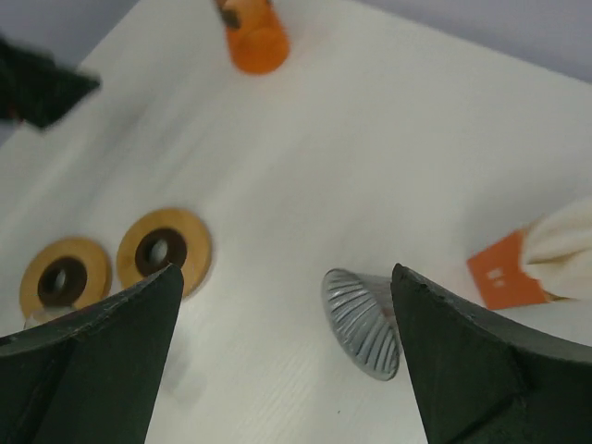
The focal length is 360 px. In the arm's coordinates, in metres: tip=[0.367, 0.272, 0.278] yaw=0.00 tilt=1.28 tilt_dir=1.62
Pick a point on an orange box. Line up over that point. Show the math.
Orange box: pixel (504, 286)
Where the gripper would land: (331, 339)
Gap right in the picture: about 0.153 m
Gap up in the picture: about 0.032 m
Picture right, in the arm's axes = (cos(yaw), sin(yaw)) = (cos(0.00), sin(0.00)) = (1.000, 0.000)
Picture up, in the arm's axes = (-sin(yaw), cos(yaw)) = (0.000, 1.000)
Move = gap right * picture right + gap up * picture up = 0.153 * (1.000, 0.000) + 0.032 * (0.000, 1.000) = (0.153, 0.032) m
Target = tip + move = (0.367, 0.272) + (0.153, 0.032) = (0.520, 0.304) m
Length of the move = sqrt(0.153^2 + 0.032^2) = 0.156 m
Lined up before the move (within 0.02 m)? 0.156 >= 0.02, so no
